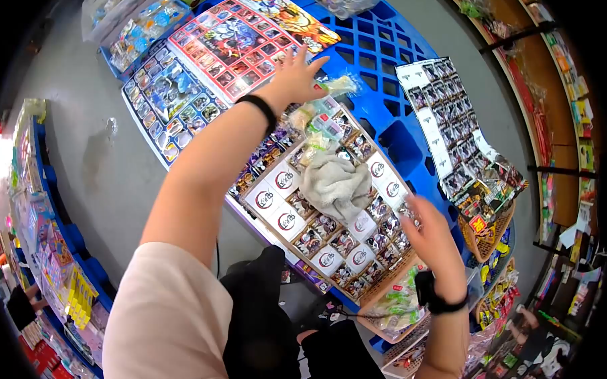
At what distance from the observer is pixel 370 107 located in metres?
0.481

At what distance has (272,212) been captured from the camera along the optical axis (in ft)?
1.485

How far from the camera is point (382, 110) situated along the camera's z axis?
0.481 meters

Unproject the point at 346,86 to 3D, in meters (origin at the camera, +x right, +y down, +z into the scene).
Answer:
(0.106, -0.252, 0.452)

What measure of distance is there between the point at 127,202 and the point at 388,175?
80.9 cm

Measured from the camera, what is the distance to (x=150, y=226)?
16.1cm

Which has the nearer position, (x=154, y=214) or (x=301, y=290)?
(x=154, y=214)

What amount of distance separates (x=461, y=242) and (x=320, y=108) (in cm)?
66.9

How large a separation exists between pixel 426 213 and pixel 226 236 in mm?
524

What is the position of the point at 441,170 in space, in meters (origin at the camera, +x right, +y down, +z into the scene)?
(0.416, -0.062, 0.520)

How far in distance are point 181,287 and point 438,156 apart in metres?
0.660

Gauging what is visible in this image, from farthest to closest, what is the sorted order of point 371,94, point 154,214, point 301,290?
1. point 301,290
2. point 371,94
3. point 154,214

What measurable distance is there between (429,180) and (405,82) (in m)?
0.292

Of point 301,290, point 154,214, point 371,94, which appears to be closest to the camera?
point 154,214

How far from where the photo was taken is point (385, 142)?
2.003 ft

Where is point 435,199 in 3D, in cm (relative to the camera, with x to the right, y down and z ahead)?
(39.1, 2.5, 51.9)

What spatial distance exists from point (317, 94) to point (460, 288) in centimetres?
41.6

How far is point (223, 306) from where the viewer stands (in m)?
0.164

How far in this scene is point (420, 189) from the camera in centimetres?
52.2

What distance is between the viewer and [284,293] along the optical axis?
0.651 meters

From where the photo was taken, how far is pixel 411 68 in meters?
0.481

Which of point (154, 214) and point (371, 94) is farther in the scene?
point (371, 94)

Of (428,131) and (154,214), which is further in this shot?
(428,131)
